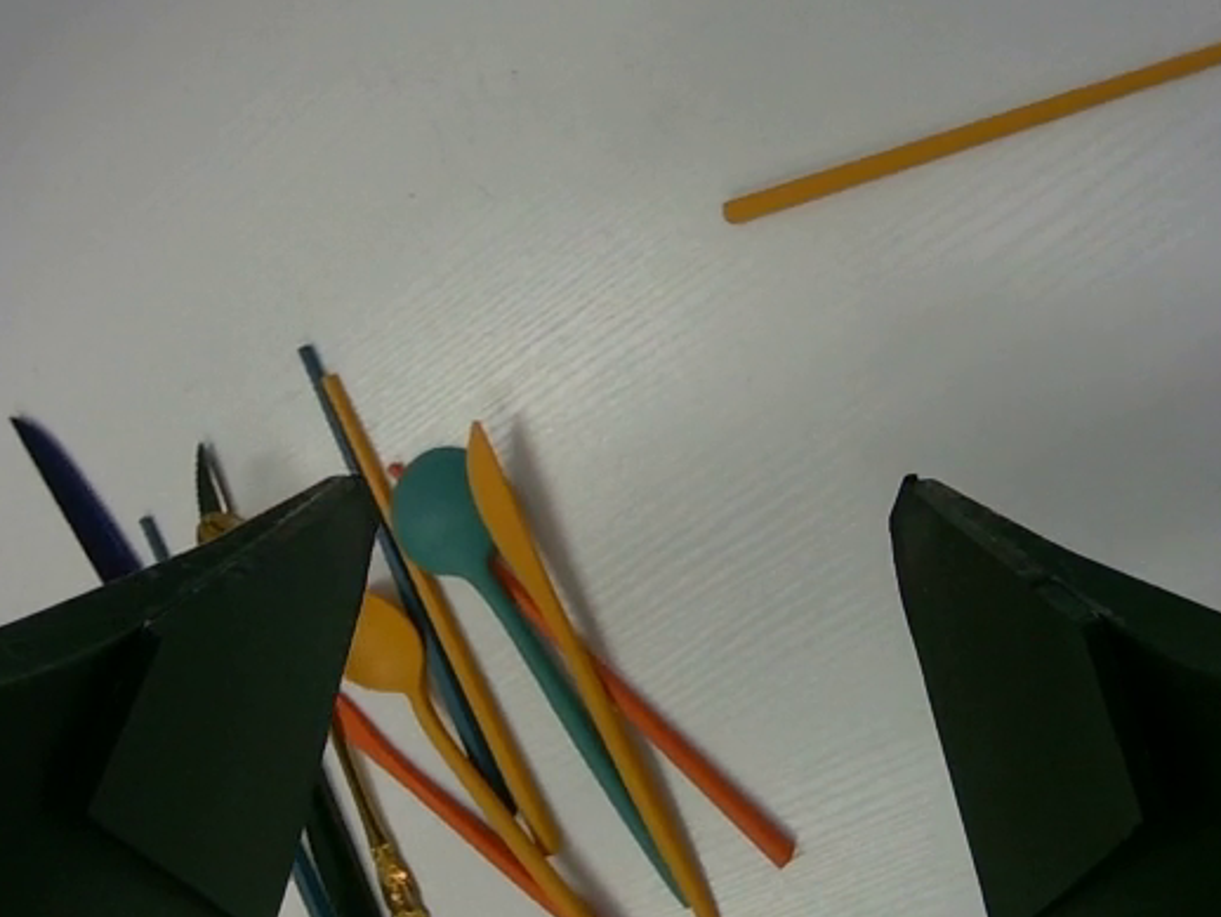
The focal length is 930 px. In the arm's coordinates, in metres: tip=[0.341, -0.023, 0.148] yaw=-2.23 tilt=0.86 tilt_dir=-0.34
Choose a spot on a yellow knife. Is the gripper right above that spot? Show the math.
Yellow knife: pixel (524, 545)
Going straight down, the gripper lands at: (794, 415)
Error right in the image ~ -0.087 m
Error up in the image ~ -0.045 m
Image right, in the arm's axes = (cos(yaw), sin(yaw)) = (cos(-2.23), sin(-2.23)) = (-0.612, -0.790)
Image up, in the arm's axes = (-sin(yaw), cos(yaw)) = (0.790, -0.612)
Move = error right * image right + error up * image up = -0.087 * (-0.612, -0.790) + (-0.045) * (0.790, -0.612) = (0.018, 0.096) m
Target = tip + move = (0.341, -0.023) + (0.018, 0.096) = (0.359, 0.073) m
Length of the move = sqrt(0.018**2 + 0.096**2) = 0.098 m
Lined up (within 0.02 m)? 0.098 >= 0.02, so no
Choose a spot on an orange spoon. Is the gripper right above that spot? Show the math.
Orange spoon: pixel (383, 642)
Going straight down, the gripper lands at: (794, 415)
Error right in the image ~ -0.145 m
Error up in the image ~ -0.084 m
Image right, in the arm's axes = (cos(yaw), sin(yaw)) = (cos(-2.23), sin(-2.23)) = (-0.612, -0.790)
Image up, in the arm's axes = (-sin(yaw), cos(yaw)) = (0.790, -0.612)
Move = error right * image right + error up * image up = -0.145 * (-0.612, -0.790) + (-0.084) * (0.790, -0.612) = (0.022, 0.166) m
Target = tip + move = (0.341, -0.023) + (0.022, 0.166) = (0.363, 0.143) m
Length of the move = sqrt(0.022**2 + 0.166**2) = 0.167 m
Lined up (within 0.02 m)? 0.167 >= 0.02, so no
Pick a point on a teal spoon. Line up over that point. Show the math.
Teal spoon: pixel (446, 515)
Going straight down, the gripper lands at: (794, 415)
Error right in the image ~ -0.117 m
Error up in the image ~ -0.036 m
Image right, in the arm's axes = (cos(yaw), sin(yaw)) = (cos(-2.23), sin(-2.23)) = (-0.612, -0.790)
Image up, in the arm's axes = (-sin(yaw), cos(yaw)) = (0.790, -0.612)
Move = error right * image right + error up * image up = -0.117 * (-0.612, -0.790) + (-0.036) * (0.790, -0.612) = (0.043, 0.114) m
Target = tip + move = (0.341, -0.023) + (0.043, 0.114) = (0.384, 0.091) m
Length of the move = sqrt(0.043**2 + 0.114**2) = 0.122 m
Already lined up (within 0.02 m)? 0.122 >= 0.02, so no
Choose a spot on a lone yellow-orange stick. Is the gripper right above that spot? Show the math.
Lone yellow-orange stick: pixel (1059, 104)
Going straight down, the gripper lands at: (794, 415)
Error right in the image ~ 0.073 m
Error up in the image ~ 0.087 m
Image right, in the arm's axes = (cos(yaw), sin(yaw)) = (cos(-2.23), sin(-2.23)) = (-0.612, -0.790)
Image up, in the arm's axes = (-sin(yaw), cos(yaw)) = (0.790, -0.612)
Move = error right * image right + error up * image up = 0.073 * (-0.612, -0.790) + 0.087 * (0.790, -0.612) = (0.024, -0.111) m
Target = tip + move = (0.341, -0.023) + (0.024, -0.111) = (0.365, -0.134) m
Length of the move = sqrt(0.024**2 + (-0.111)**2) = 0.114 m
Lined up (within 0.02 m)? 0.114 >= 0.02, so no
